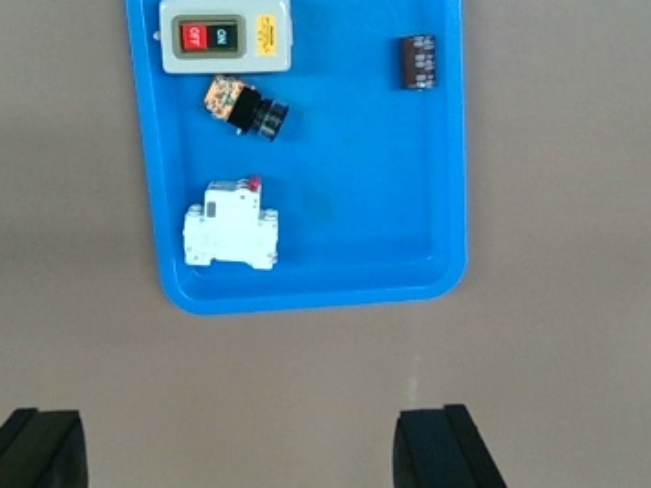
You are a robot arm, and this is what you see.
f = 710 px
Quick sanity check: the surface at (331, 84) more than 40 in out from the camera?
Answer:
No
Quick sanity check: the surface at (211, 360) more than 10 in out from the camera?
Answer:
Yes
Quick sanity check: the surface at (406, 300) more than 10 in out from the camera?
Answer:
Yes
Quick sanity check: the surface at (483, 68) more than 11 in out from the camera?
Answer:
Yes
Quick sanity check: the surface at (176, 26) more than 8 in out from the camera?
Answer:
Yes
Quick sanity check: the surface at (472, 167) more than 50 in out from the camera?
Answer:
No
